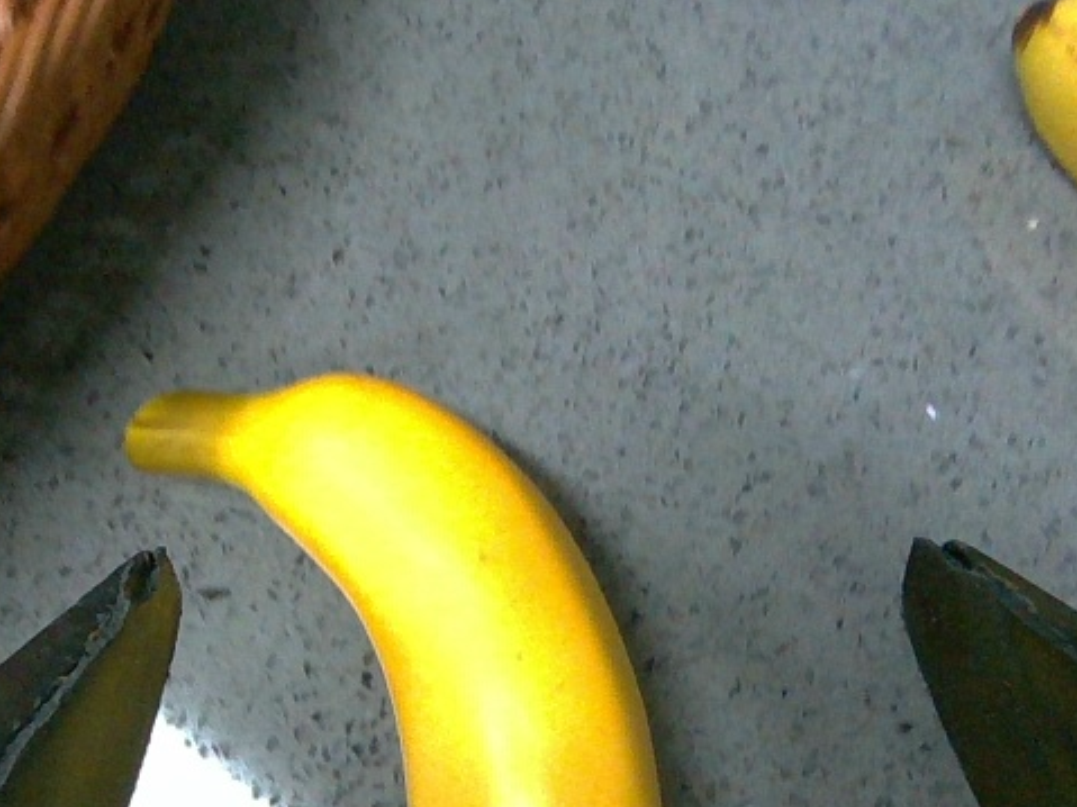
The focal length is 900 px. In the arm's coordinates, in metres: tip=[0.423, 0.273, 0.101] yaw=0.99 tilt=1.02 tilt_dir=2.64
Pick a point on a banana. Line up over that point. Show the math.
Banana: at (531, 774)
Where the gripper would land: (520, 628)
Offset right in the picture ~ 0.002 m
Offset up in the picture ~ -0.019 m
Picture right, in the arm's axes = (cos(yaw), sin(yaw)) = (cos(0.99), sin(0.99)) = (0.549, 0.836)
Picture up, in the arm's axes = (-sin(yaw), cos(yaw)) = (-0.836, 0.549)
Move = offset right * picture right + offset up * picture up = 0.002 * (0.549, 0.836) + (-0.019) * (-0.836, 0.549) = (0.017, -0.009) m
Target = tip + move = (0.423, 0.273) + (0.017, -0.009) = (0.440, 0.264) m
Length of the move = sqrt(0.017**2 + (-0.009)**2) = 0.019 m
Lined up to begin with (within 0.02 m)? 0.019 < 0.02, so yes
